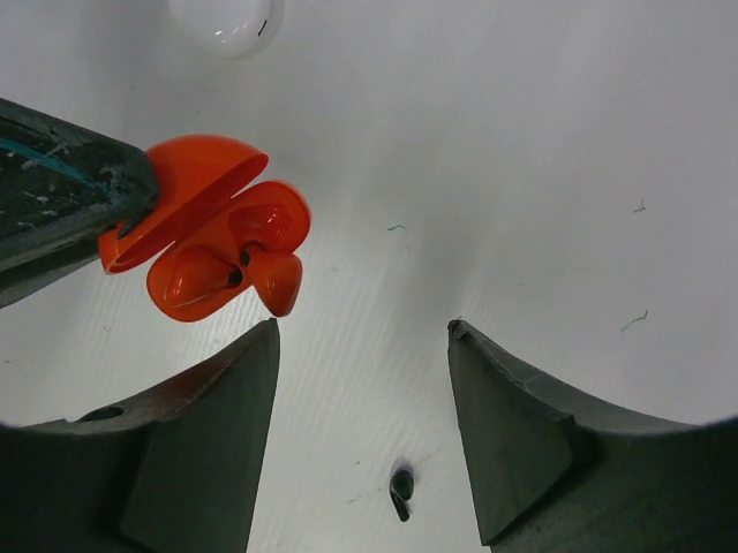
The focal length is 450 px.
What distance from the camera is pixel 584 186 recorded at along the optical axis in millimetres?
229

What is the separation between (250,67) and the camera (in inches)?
9.15

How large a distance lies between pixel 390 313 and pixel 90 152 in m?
0.175

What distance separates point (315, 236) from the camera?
243 mm

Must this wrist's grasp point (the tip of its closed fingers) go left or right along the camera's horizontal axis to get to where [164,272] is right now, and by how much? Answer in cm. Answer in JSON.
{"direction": "left", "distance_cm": 5.0}

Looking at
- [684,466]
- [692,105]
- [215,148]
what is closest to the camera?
[684,466]

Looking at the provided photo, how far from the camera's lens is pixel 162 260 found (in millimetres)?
113

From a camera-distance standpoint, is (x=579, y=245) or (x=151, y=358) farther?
(x=151, y=358)

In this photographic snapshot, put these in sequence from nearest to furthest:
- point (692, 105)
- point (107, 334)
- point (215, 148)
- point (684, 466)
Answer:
point (684, 466), point (215, 148), point (692, 105), point (107, 334)

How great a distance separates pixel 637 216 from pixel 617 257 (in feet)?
0.075

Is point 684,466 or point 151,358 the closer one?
point 684,466

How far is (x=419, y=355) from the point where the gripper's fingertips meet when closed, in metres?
0.106

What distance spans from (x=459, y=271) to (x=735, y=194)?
14.3 cm

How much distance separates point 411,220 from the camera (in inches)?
9.36

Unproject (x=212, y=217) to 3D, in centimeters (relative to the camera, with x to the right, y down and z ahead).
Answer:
(-3.9, -1.5, 11.2)

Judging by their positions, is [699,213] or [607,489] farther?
[699,213]

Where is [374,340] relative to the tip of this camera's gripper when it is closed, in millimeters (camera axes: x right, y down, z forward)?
(5, 18, 99)

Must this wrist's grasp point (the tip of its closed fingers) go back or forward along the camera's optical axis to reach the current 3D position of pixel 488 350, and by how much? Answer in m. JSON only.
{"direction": "back", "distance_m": 0.036}

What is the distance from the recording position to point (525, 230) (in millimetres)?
234

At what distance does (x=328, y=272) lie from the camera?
0.245m

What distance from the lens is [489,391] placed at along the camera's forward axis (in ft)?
0.330

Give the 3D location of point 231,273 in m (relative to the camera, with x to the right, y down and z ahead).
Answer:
(-0.036, -0.001, 0.118)

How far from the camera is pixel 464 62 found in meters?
0.225

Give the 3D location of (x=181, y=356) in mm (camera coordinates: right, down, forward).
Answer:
(-108, 45, 257)

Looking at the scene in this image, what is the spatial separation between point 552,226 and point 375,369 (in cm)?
12.2

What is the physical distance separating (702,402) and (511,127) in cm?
18.0

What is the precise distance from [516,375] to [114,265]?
0.093m
